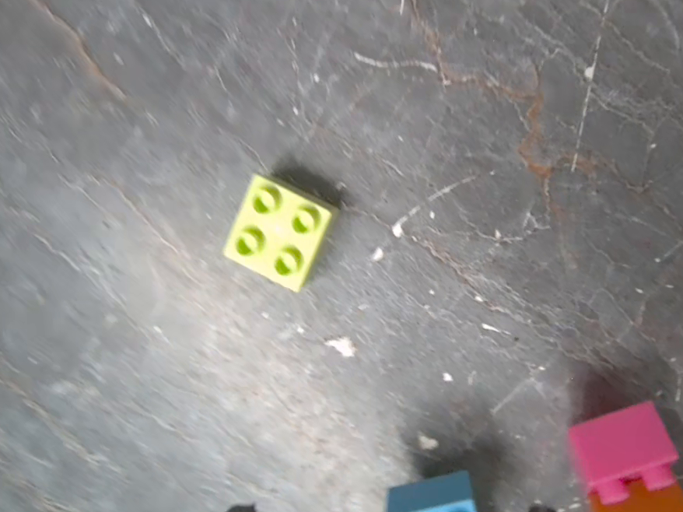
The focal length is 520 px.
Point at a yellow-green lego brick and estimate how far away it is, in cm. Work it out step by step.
Position in the image: (282, 222)
Opposite edges: (260, 273), (295, 191)
Span in the image = sqrt((295 - 260)^2 + (273 - 191)^2) = 89 px
Physical span: about 3.2 cm
Distance from the camera = focal length * physical span / span in the image = 520 * 3.2 / 89 = 18.7 cm
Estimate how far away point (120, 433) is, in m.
0.226
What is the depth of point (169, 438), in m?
0.225
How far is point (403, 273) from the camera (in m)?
0.213
